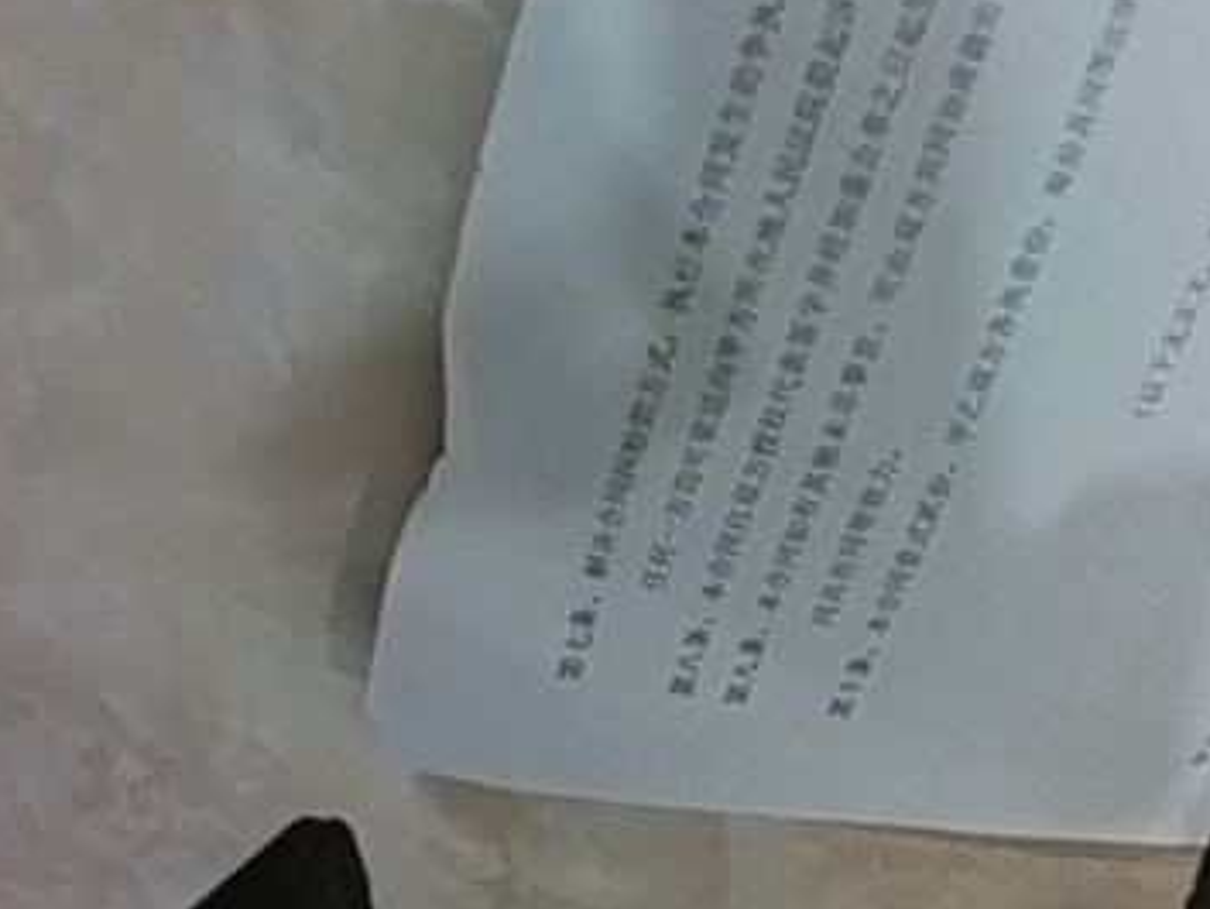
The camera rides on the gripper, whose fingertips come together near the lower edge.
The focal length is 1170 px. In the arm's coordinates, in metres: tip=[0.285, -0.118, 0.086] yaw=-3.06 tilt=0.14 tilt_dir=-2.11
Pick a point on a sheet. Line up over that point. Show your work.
Sheet: at (1129, 173)
Going straight down, the gripper lands at: (736, 490)
Gap right in the image ≈ 0.054 m
Gap up in the image ≈ 0.047 m
Image right, in the arm's axes = (cos(yaw), sin(yaw)) = (cos(-3.06), sin(-3.06)) = (-0.997, -0.082)
Image up, in the arm's axes = (-sin(yaw), cos(yaw)) = (0.082, -0.997)
Move = gap right × image right + gap up × image up = 0.054 × (-0.997, -0.082) + 0.047 × (0.082, -0.997) = (-0.050, -0.051) m
Goal = tip + move = (0.285, -0.118) + (-0.050, -0.051) = (0.235, -0.169) m
Length of the move = √((-0.050)² + (-0.051)²) = 0.071 m
Lined up to begin with (within 0.02 m)? 0.071 ≥ 0.02, so no
